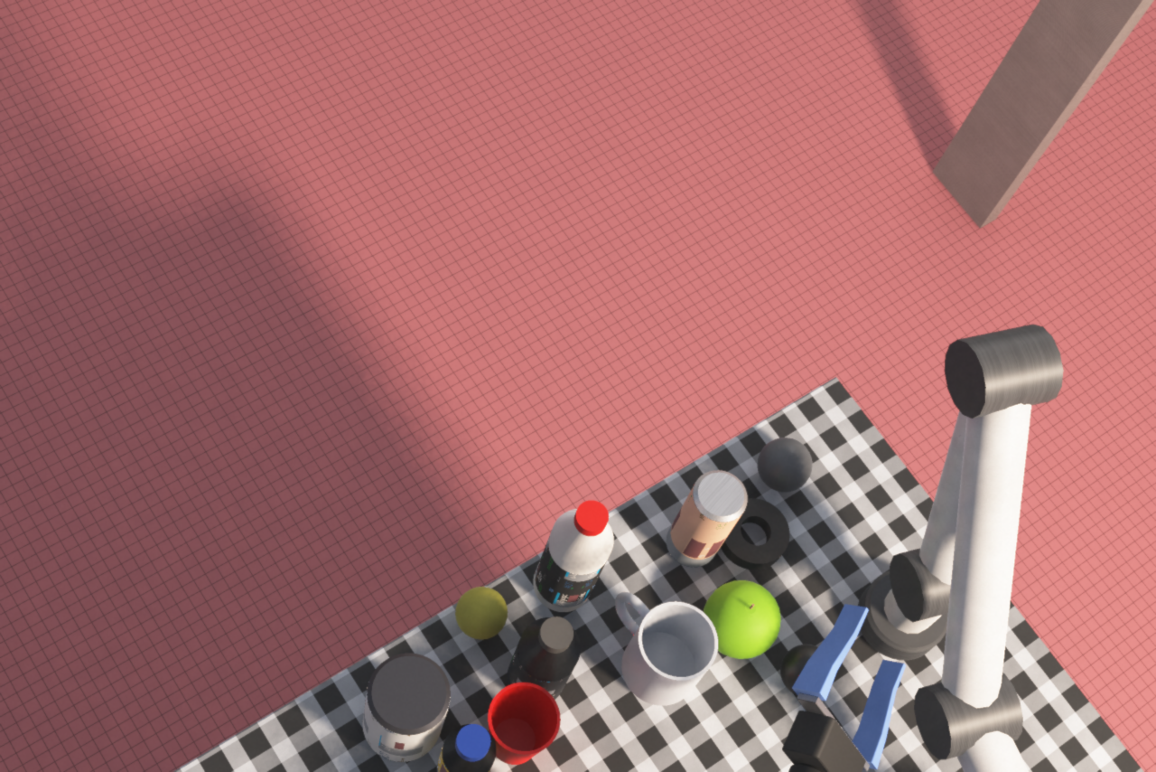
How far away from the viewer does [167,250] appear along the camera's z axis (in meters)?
2.719

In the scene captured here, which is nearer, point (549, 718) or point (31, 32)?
point (549, 718)

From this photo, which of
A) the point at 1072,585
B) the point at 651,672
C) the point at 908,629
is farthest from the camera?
the point at 1072,585

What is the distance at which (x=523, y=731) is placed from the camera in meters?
1.542

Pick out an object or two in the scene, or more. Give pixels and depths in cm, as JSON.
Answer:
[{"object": "can", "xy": [706, 518], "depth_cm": 153.3}]

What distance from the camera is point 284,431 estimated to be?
260.9 cm

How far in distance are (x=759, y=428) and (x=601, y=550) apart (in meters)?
0.317

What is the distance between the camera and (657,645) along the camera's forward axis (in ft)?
5.250

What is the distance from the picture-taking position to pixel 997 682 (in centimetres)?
143.8

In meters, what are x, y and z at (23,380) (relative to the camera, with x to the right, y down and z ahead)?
(-0.881, -0.009, 2.578)

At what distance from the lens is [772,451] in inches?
65.48

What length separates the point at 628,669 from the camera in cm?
156.2

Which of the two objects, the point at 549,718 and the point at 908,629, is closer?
the point at 549,718

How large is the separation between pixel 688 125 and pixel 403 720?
5.886ft

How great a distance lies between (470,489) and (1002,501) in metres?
1.353

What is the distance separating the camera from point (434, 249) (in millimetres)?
2800

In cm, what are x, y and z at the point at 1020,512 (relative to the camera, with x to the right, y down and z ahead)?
(75.1, 21.4, 275.3)

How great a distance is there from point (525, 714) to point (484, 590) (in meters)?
0.123
